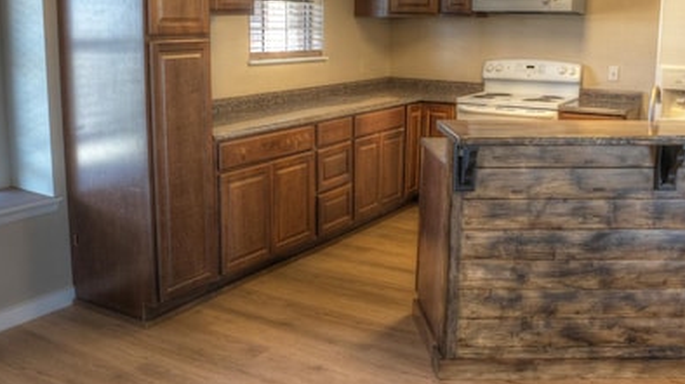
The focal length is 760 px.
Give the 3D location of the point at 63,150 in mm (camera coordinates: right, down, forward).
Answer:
(-1421, -211, 3793)

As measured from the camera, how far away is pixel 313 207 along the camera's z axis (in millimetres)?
4838

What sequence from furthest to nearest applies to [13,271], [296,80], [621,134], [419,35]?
[419,35] > [296,80] > [13,271] > [621,134]

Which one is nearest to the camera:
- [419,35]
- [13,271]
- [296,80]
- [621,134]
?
[621,134]

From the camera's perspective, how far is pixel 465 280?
126 inches

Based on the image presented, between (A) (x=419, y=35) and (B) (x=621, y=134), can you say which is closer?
(B) (x=621, y=134)

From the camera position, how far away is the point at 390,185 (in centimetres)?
575

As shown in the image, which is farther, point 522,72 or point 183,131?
point 522,72

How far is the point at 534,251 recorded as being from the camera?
322 centimetres

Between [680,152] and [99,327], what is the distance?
8.88 ft

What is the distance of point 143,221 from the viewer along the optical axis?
12.0 ft

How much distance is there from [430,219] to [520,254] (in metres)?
0.50

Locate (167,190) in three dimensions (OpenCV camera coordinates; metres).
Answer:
(-0.85, -0.01, 3.66)

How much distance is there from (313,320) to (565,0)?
10.0 ft

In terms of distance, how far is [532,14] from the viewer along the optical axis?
5.97 meters

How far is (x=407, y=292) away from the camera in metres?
4.25

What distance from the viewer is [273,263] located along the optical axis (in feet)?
15.2

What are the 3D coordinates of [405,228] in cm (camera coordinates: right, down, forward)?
(45, 26, 552)

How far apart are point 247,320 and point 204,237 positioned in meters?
0.49

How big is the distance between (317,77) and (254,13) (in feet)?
4.02

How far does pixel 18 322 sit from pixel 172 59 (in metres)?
1.49

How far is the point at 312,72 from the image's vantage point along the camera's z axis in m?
5.60

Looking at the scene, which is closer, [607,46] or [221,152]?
[221,152]
